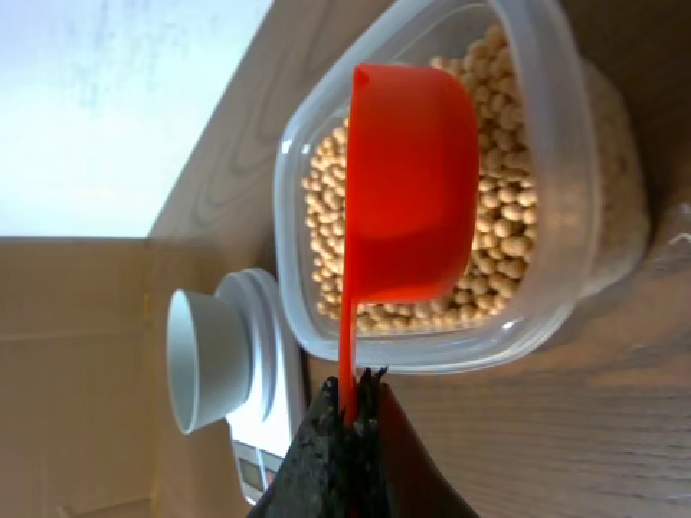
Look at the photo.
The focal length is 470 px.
Question: How far is it from the spot at pixel [304, 276] over to the spot at pixel [552, 258]?
A) 7 cm
B) 30 cm
C) 14 cm
D) 3 cm
Answer: C) 14 cm

Question: For this photo, is the spot at pixel [304, 276] or the spot at pixel [387, 183] closer to the camera?
A) the spot at pixel [304, 276]
B) the spot at pixel [387, 183]
Answer: B) the spot at pixel [387, 183]

Question: Work out how far the spot at pixel [314, 331] is from the camera's viewpoint.
A) 22 cm
B) 14 cm
Answer: A) 22 cm

Question: Which object, the spot at pixel [105, 215] or the spot at pixel [552, 258], has more distance to the camera?
A) the spot at pixel [105, 215]
B) the spot at pixel [552, 258]
Answer: A) the spot at pixel [105, 215]

